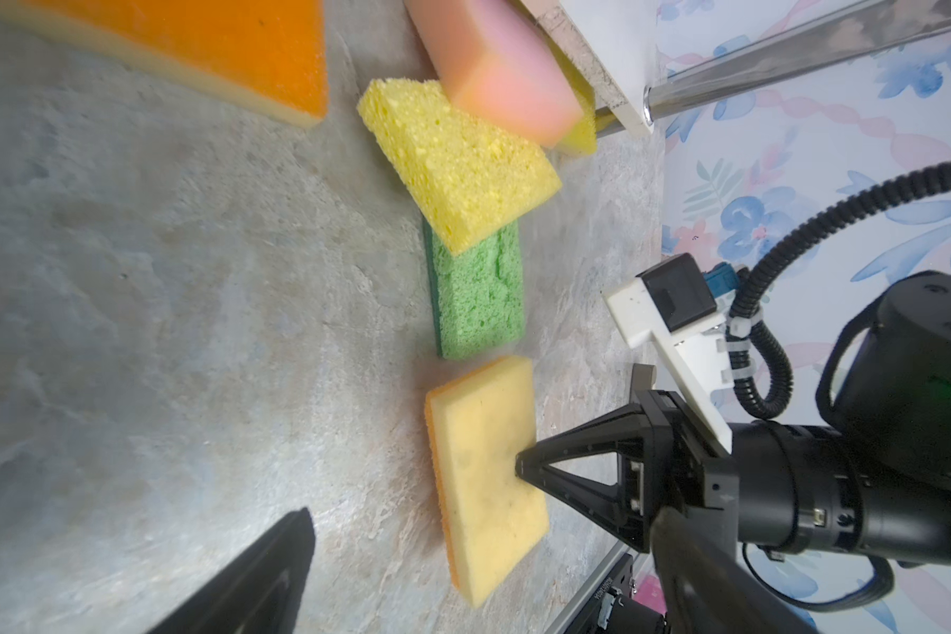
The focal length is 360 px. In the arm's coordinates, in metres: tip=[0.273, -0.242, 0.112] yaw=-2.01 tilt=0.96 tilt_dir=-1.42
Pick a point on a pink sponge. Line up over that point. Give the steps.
Pink sponge: pixel (499, 71)
Going straight down, the gripper lands at: (304, 449)
Offset right in the picture ≈ 0.070 m
Offset up in the picture ≈ 0.171 m
Picture right, in the arm's axes = (cos(yaw), sin(yaw)) = (cos(-2.01), sin(-2.01)) = (-0.425, -0.905)
Picture up, in the arm's axes = (-sin(yaw), cos(yaw)) = (0.905, -0.425)
Move = offset right × picture right + offset up × picture up = 0.070 × (-0.425, -0.905) + 0.171 × (0.905, -0.425) = (0.125, -0.136) m
Goal = tip + move = (0.273, -0.242) + (0.125, -0.136) = (0.398, -0.378) m
Distance to move = √(0.125² + (-0.136)²) = 0.185 m
Lined up to begin with (within 0.02 m)? 0.185 ≥ 0.02, so no
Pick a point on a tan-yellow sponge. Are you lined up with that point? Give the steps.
Tan-yellow sponge: pixel (477, 175)
Going straight down, the gripper lands at: (304, 449)
Offset right in the picture ≈ 0.064 m
Offset up in the picture ≈ 0.123 m
Picture right, in the arm's axes = (cos(yaw), sin(yaw)) = (cos(-2.01), sin(-2.01)) = (-0.425, -0.905)
Picture up, in the arm's axes = (-sin(yaw), cos(yaw)) = (0.905, -0.425)
Move = offset right × picture right + offset up × picture up = 0.064 × (-0.425, -0.905) + 0.123 × (0.905, -0.425) = (0.084, -0.110) m
Goal = tip + move = (0.273, -0.242) + (0.084, -0.110) = (0.357, -0.352) m
Distance to move = √(0.084² + (-0.110)²) = 0.138 m
Lined up (within 0.02 m)? 0.138 ≥ 0.02, so no
